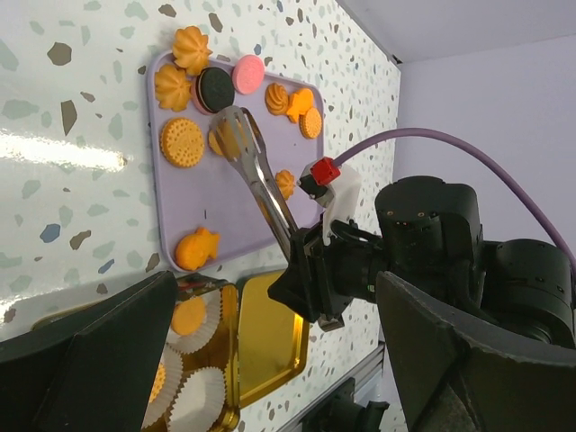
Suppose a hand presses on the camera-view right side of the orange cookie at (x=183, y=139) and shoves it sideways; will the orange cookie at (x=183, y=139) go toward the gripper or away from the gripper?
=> away from the gripper
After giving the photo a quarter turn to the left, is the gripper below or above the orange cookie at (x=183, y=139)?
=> above
